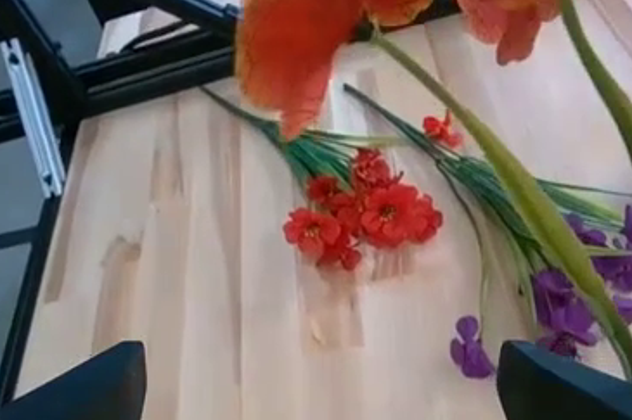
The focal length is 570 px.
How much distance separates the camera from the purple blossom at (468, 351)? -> I'd estimate 34.4 cm.
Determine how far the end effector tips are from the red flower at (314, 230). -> It's 28.7 cm.
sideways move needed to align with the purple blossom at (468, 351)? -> Maybe 10.2 cm to the right.
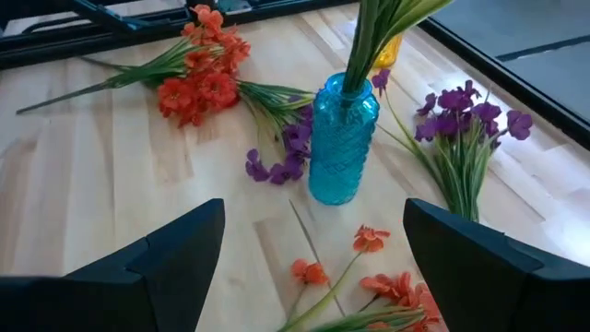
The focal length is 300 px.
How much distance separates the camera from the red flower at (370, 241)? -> I'd estimate 26.8 cm.
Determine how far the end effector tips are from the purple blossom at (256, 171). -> It's 23.3 cm.
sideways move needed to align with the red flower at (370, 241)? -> Maybe 5.8 cm to the right.
